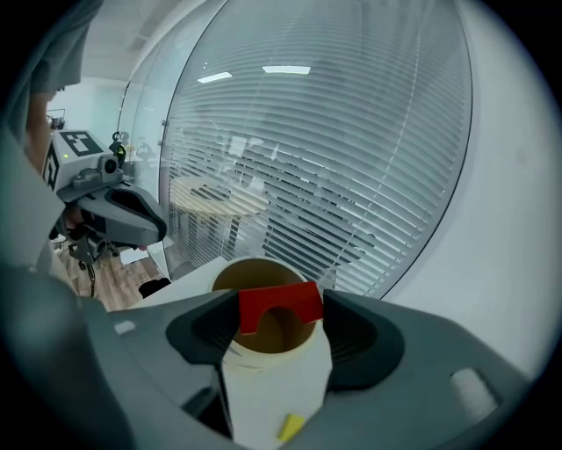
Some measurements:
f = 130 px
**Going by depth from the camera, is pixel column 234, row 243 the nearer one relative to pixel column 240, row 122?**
No.

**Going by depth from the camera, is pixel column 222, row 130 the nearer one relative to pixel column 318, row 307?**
No.

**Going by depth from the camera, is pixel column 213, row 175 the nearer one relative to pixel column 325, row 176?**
No.

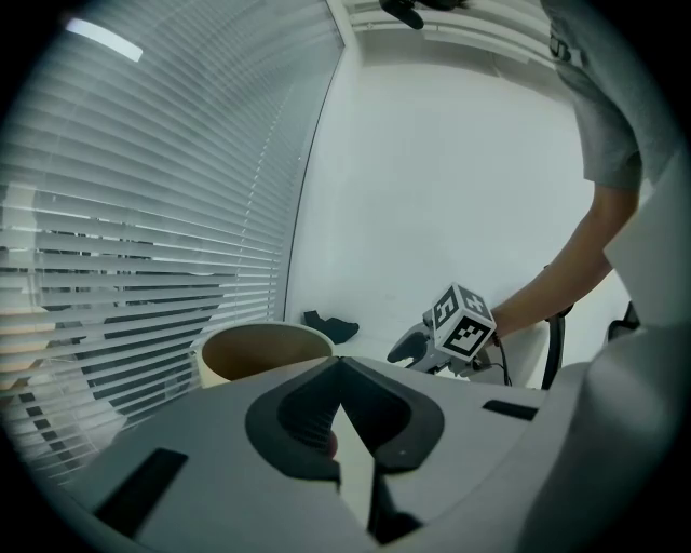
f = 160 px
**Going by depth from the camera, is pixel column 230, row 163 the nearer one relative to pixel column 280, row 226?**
Yes.

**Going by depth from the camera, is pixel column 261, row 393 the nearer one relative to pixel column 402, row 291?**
Yes.

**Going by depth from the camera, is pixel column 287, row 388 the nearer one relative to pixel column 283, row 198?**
Yes.

